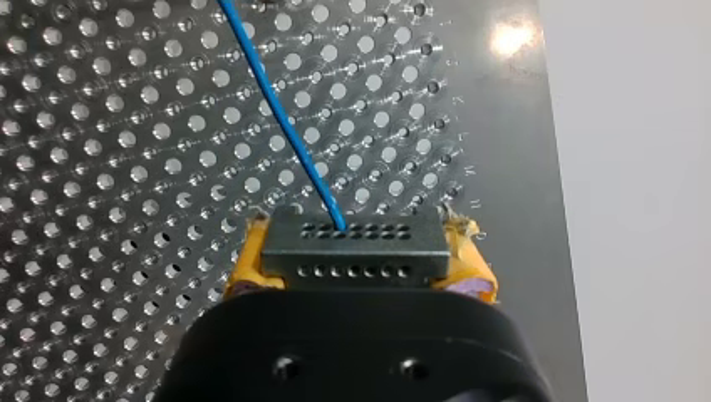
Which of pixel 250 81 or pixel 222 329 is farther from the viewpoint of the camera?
pixel 250 81

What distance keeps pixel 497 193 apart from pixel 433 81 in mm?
73

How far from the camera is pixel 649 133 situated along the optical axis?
0.943ft

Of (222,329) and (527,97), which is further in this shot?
(527,97)

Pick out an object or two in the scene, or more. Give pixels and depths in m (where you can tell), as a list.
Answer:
- blue cable [284, 118]
- connector [352, 247]
- tabletop [126, 168]: 0.283 m

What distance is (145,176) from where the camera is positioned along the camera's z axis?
28.4 cm

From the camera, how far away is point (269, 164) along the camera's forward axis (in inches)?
11.11

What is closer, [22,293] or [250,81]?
[250,81]

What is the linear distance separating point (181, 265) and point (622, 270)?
26.5 centimetres

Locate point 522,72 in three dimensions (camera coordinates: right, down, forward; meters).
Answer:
(0.090, -0.072, 0.270)

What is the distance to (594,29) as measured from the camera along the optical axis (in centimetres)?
27.4

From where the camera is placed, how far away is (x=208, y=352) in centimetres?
7.7

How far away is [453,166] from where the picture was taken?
28.3 centimetres

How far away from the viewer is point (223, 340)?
78mm

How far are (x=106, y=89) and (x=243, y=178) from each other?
0.086 metres

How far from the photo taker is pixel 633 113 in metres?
0.285

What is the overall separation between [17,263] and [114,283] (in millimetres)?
57

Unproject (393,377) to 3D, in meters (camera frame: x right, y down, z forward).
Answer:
(0.006, 0.025, 0.072)
